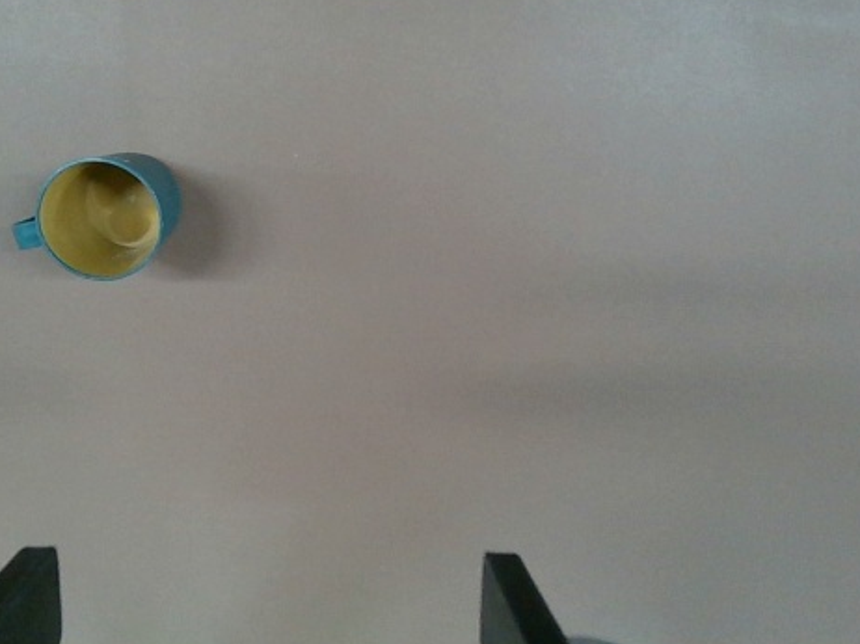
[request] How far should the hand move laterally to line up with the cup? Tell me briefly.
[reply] 15.5 centimeters left or so.
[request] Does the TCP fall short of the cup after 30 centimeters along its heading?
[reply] Yes
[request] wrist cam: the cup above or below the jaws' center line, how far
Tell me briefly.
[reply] You need 8.7 centimeters up.
